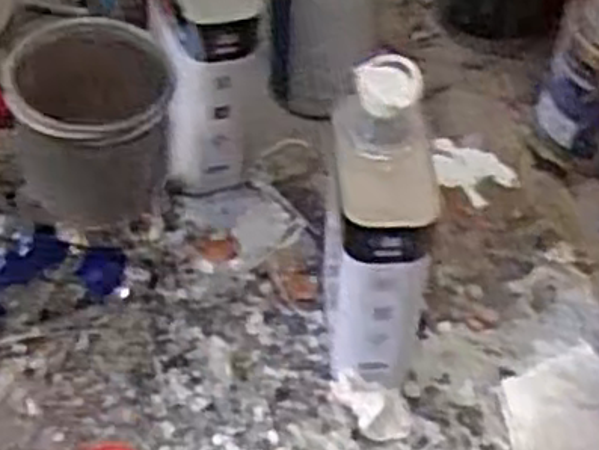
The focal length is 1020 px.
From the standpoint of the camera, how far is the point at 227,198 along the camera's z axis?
0.829 metres

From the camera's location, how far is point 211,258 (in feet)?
2.615

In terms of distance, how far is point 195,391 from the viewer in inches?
28.29

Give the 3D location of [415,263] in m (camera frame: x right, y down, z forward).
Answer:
(0.070, 0.023, 0.618)

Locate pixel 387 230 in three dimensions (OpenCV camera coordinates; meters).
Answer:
(0.051, 0.003, 0.600)

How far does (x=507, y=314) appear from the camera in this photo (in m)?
0.782

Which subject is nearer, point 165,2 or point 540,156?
point 165,2

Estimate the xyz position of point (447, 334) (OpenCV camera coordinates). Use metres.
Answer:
(0.112, 0.083, 0.775)

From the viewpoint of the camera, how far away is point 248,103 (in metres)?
0.787

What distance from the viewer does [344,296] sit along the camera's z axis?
33.09 inches

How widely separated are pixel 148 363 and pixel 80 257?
0.309 ft

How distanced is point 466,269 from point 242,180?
196 mm

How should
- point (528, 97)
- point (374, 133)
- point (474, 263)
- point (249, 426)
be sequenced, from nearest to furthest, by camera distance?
point (374, 133), point (249, 426), point (474, 263), point (528, 97)

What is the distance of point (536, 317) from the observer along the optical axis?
78.3cm

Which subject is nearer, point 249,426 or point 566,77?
point 249,426

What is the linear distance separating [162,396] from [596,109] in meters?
0.411

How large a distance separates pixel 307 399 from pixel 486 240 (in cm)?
20.2

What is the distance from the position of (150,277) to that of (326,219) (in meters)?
0.157

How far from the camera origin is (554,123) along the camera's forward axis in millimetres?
856

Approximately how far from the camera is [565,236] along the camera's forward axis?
82.9cm

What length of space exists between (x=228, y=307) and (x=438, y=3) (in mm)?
386

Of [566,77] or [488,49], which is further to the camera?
[488,49]

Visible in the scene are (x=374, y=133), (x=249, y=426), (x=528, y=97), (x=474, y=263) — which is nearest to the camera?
(x=374, y=133)
